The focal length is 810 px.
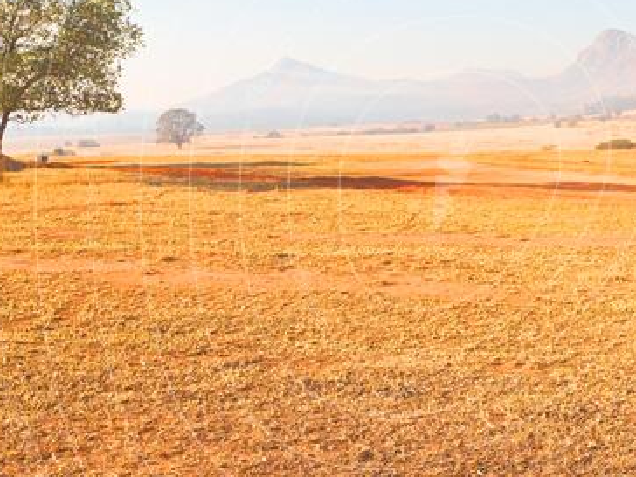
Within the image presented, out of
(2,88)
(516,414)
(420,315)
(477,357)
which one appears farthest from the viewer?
(2,88)

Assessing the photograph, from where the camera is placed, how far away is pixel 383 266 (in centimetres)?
2128

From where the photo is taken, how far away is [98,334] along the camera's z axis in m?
15.2

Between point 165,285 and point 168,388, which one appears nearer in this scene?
point 168,388

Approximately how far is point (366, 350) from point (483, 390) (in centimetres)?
287

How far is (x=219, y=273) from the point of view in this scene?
20.6 meters

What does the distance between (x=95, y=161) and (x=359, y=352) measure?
199ft

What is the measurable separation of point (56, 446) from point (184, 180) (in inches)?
1421

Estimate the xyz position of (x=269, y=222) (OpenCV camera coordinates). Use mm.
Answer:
(-1612, -557, 29336)

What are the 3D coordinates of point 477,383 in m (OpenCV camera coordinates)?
(2.41, 2.19, 11.96)

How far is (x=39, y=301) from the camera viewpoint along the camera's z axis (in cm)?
1773

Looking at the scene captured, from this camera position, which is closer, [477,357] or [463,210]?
[477,357]

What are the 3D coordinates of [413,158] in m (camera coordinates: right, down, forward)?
(8.37, -7.00, 70.02)

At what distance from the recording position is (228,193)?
39.6 metres

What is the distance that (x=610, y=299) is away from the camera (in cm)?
1672

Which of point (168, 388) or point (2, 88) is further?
point (2, 88)

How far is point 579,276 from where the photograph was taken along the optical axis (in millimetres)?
19234

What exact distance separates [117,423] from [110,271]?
10348mm

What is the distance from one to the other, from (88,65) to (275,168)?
18.6 meters

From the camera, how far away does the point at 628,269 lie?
19853 millimetres

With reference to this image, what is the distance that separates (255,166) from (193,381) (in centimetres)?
4848

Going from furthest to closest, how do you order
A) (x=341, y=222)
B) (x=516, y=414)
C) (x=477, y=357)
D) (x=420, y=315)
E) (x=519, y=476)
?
1. (x=341, y=222)
2. (x=420, y=315)
3. (x=477, y=357)
4. (x=516, y=414)
5. (x=519, y=476)

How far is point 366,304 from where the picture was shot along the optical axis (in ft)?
56.6
